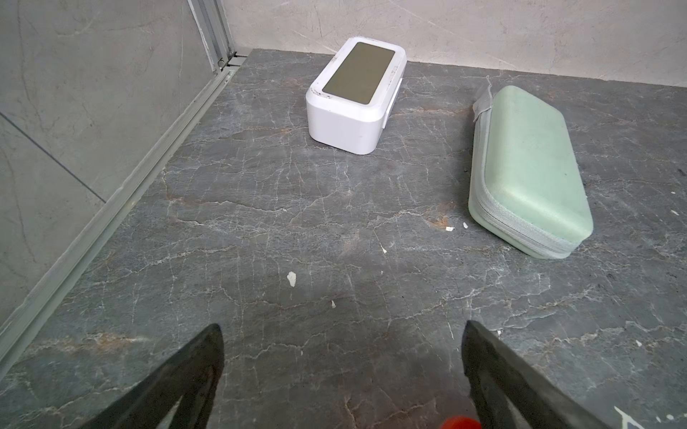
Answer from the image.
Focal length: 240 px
Input: how much do i slide the jaws over and up or down so they're lined up on the mint-green case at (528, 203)
Output: Right: 0.123m, up: 0.018m
Input: How far does the white plastic box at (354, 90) sit to either side of the jaws?
Output: Right: 0.014m
Input: Give the up/down error between the gripper's forward axis and the white plastic box, measured in the wrist camera view.
Output: Up: 0.076m
Input: Distance from the jaw tips to the mint-green case along the approach axis?
Output: 0.078m
Input: Camera distance of the white plastic box?
Output: 0.226m
